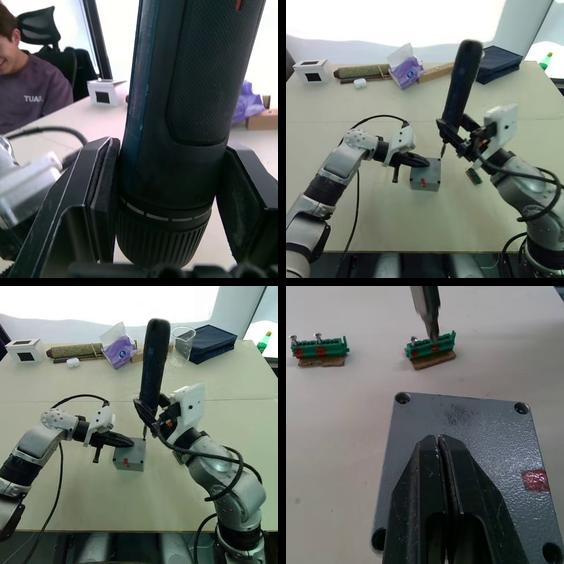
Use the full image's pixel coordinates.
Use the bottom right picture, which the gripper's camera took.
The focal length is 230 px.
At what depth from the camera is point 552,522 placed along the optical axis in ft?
0.287

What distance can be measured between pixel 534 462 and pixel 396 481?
6.2 centimetres

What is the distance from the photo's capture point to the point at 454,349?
0.232m

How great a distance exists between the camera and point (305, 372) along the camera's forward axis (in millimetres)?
206

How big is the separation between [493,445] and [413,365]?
0.127 metres

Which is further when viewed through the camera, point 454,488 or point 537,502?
point 537,502

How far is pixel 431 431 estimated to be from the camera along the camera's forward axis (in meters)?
0.108

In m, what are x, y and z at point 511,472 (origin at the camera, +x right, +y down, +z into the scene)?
(0.037, 0.020, 0.099)

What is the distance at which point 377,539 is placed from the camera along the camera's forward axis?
77 mm

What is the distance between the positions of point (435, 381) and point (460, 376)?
0.077 feet

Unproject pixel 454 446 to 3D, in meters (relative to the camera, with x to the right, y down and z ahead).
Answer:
(0.012, 0.008, 0.092)

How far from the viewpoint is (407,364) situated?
21.6 cm

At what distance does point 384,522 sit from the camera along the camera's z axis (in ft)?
0.256

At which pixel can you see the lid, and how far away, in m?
(479, 454), 0.103 m

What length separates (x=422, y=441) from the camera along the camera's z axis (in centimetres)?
9.7

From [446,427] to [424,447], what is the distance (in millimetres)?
23

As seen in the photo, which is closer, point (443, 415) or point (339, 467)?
point (443, 415)

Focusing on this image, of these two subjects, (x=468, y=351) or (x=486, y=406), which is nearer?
(x=486, y=406)
